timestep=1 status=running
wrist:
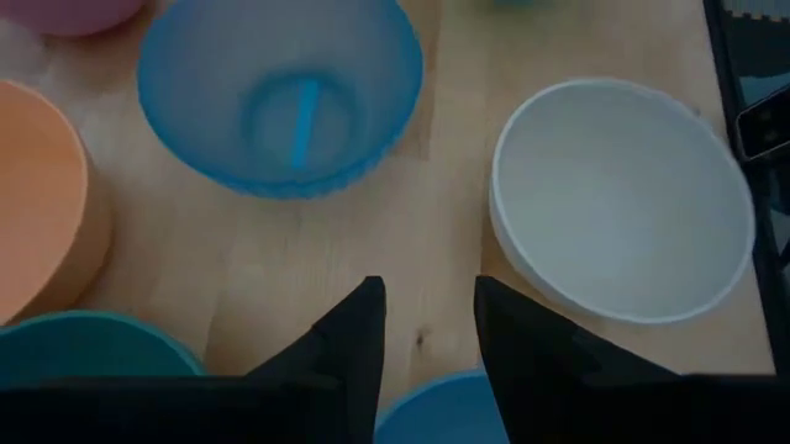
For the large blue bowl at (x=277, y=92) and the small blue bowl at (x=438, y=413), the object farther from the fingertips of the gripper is the large blue bowl.
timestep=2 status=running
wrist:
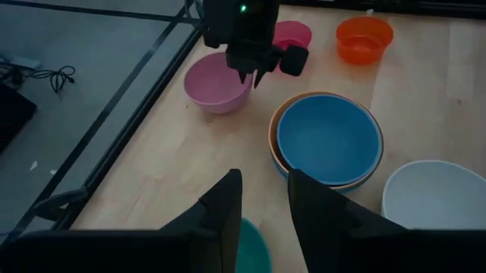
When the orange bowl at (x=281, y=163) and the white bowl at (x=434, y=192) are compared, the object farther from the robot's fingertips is the white bowl.
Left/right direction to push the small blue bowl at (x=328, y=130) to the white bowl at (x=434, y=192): right.
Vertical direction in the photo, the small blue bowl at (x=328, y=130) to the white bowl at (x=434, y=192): down.
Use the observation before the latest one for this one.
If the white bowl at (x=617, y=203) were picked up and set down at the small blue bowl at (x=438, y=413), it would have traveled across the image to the left.
